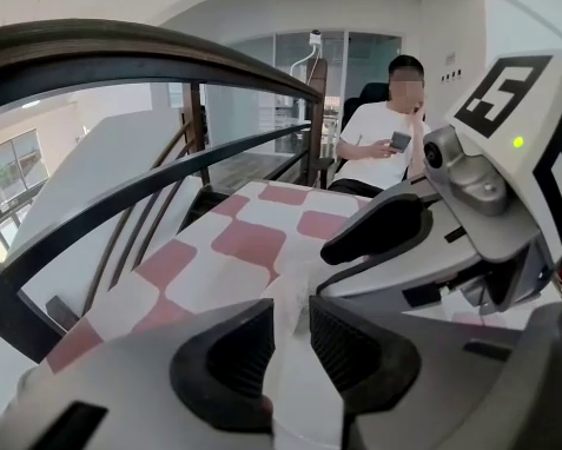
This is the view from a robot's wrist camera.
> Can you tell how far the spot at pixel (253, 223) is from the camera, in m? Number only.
0.250
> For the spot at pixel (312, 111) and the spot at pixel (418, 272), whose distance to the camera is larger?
spot at pixel (312, 111)
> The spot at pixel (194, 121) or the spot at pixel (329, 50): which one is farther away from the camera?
spot at pixel (329, 50)
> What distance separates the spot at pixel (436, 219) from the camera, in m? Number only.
0.082
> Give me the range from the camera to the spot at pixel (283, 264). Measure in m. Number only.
0.191
